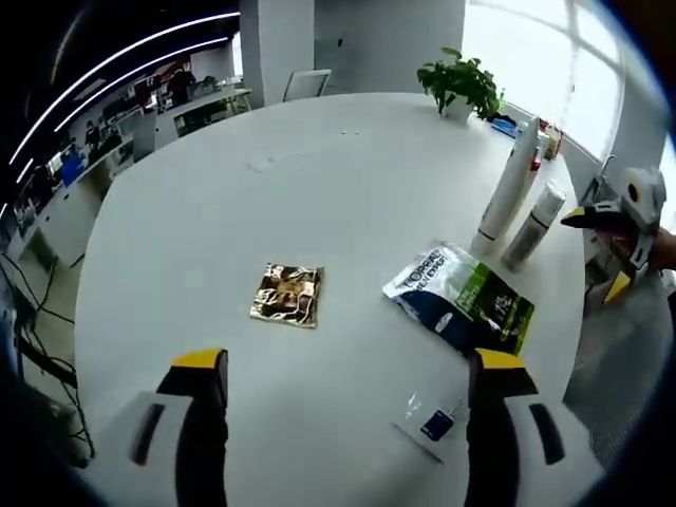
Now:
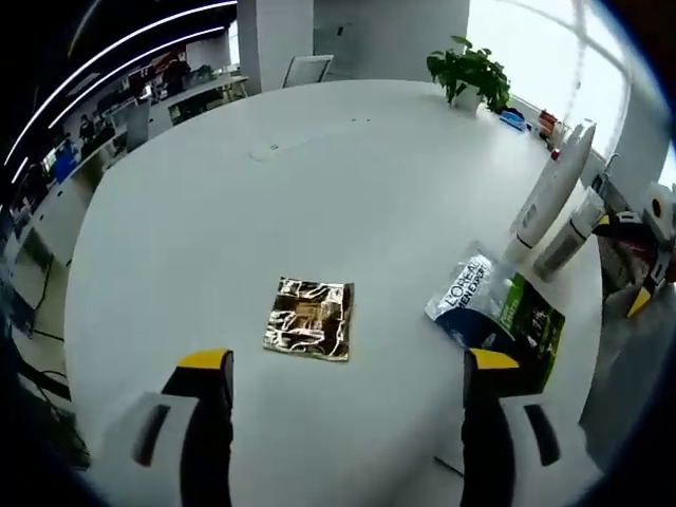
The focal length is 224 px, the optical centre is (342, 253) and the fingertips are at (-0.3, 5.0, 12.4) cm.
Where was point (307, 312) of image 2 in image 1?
[286, 289]
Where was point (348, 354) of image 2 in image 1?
[315, 322]
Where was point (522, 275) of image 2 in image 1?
[486, 265]
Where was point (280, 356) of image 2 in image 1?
[262, 324]
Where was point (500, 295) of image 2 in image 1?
[459, 281]
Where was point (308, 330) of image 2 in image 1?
[286, 303]
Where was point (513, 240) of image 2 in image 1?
[478, 234]
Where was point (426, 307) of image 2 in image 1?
[384, 288]
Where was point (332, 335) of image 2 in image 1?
[303, 307]
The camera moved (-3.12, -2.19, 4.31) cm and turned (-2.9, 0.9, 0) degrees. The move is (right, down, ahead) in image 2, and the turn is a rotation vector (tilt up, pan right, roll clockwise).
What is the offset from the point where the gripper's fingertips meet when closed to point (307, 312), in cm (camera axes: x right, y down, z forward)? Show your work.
Same point in image 1: (286, 289)
Lens distortion: small
Without the rotation = (286, 289) rotated by (2.9, -0.9, 0) degrees = (283, 278)
Parallax in y = 278 - 312 = -34 px
Pixels from centre = 278 - 253 = 25 px
Depth = (focal length × move down - pixels from centre × move ahead) / parallax = (224 × (-2.19) - 25 × 4.31) / (-34) = (-490.56 - 107.75) / (-34) = -598.31 / (-34) = 17.6 cm
Right of the camera ≈ -2.8 cm
Down from the camera ≈ 4.8 cm
Offset = (right, down, depth) - fingertips = (-2.8, 4.8, 17.6) - (-0.3, 5.0, 12.4) = (-2.5, -0.2, 5.2) cm
If I closed now, would that point be between the fingertips? no
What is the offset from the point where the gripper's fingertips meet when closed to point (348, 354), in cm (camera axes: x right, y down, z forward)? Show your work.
Same point in image 1: (315, 322)
Lens distortion: too large to triangulate
Depth by eye ≈ 15.2 cm
Right of the camera ≈ 0.4 cm
Down from the camera ≈ 7.4 cm
Offset = (right, down, depth) - fingertips = (0.4, 7.4, 15.2) - (-0.3, 5.0, 12.4) = (0.7, 2.4, 2.8) cm
If I closed now, would that point be between the fingertips? no
